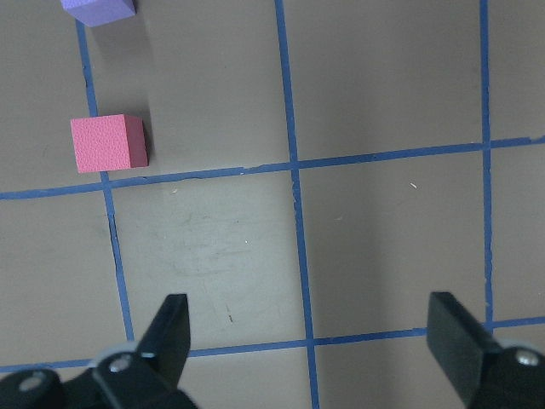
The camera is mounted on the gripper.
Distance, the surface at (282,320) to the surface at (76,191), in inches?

12.4 inches

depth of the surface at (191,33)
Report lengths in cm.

47.7 centimeters

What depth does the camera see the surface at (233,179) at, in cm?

50.3 centimeters

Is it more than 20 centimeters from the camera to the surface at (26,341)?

Yes

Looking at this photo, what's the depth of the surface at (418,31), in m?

0.474 meters

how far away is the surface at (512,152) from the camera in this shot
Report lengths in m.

0.495 meters

